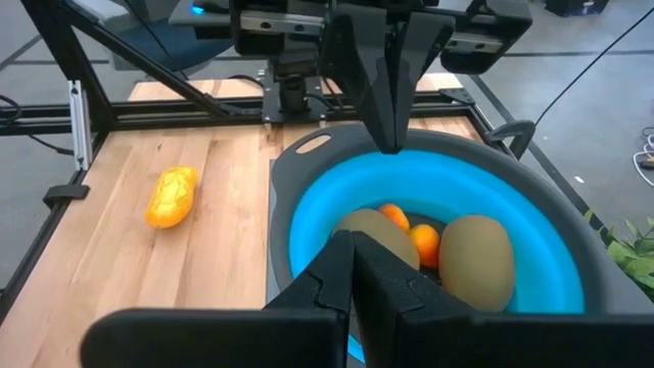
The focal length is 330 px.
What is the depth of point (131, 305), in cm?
40.0
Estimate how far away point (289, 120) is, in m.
0.642
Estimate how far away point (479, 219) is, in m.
0.243
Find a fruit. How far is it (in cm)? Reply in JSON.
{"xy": [391, 211], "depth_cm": 27.3}
